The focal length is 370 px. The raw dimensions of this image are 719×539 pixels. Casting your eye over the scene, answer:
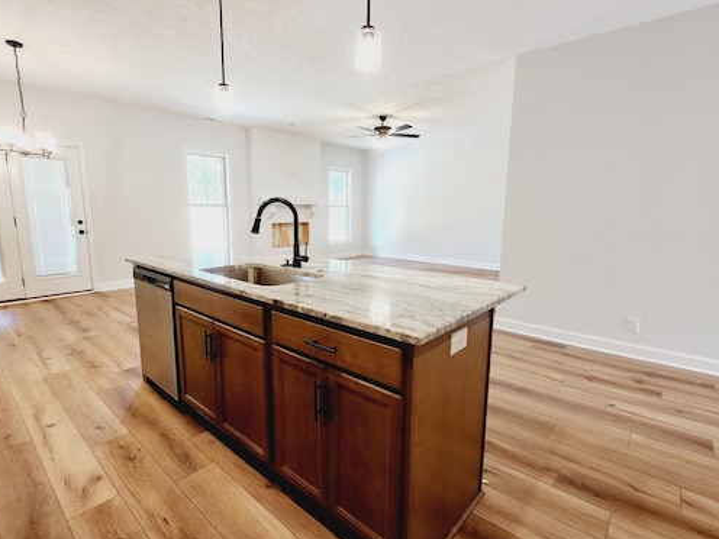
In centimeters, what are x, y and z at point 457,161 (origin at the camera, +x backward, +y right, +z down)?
(-774, 204, -227)

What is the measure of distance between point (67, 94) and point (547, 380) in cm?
635

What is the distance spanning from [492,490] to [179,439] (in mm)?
1631

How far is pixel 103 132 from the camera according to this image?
502 centimetres

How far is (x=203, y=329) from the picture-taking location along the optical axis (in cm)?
191

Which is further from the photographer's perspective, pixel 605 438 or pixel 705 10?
pixel 705 10

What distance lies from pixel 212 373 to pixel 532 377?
228cm

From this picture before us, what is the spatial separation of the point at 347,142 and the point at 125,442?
7.40 m

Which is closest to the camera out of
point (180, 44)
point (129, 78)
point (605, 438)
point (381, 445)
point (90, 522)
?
point (381, 445)

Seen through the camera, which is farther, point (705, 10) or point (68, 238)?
point (68, 238)

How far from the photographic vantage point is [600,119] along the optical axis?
311 centimetres

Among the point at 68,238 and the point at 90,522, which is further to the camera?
the point at 68,238

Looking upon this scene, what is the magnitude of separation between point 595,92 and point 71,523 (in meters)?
4.34

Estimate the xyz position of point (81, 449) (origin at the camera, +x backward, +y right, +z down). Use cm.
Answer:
(-191, -146, 95)

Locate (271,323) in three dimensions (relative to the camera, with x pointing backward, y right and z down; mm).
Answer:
(-1512, -364, 225)

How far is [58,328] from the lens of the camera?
3.68 m

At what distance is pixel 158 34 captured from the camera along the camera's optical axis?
3.06 m

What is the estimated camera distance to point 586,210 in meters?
3.27

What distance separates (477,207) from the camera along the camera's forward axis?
758cm

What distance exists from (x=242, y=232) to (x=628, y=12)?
19.6 feet

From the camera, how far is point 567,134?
3.28 m

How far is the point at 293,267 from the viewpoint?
221cm

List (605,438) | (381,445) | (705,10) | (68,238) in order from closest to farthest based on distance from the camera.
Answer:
(381,445), (605,438), (705,10), (68,238)
